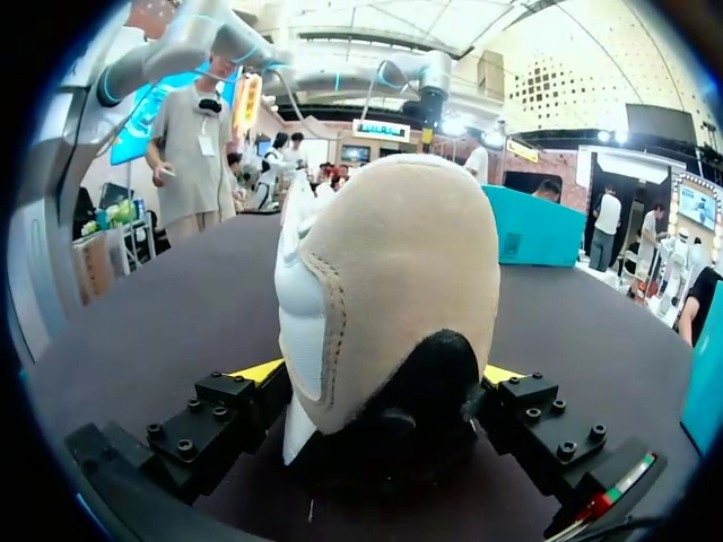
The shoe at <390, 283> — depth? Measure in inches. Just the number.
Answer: 2.4
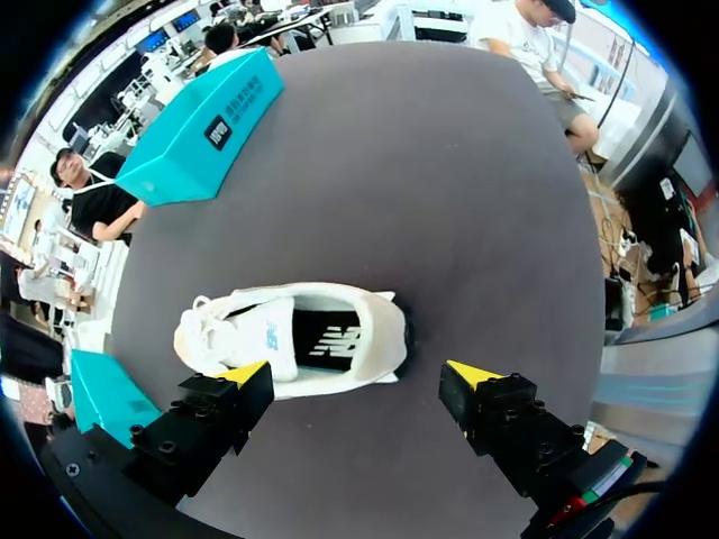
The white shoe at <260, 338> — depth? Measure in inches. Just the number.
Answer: 7.0
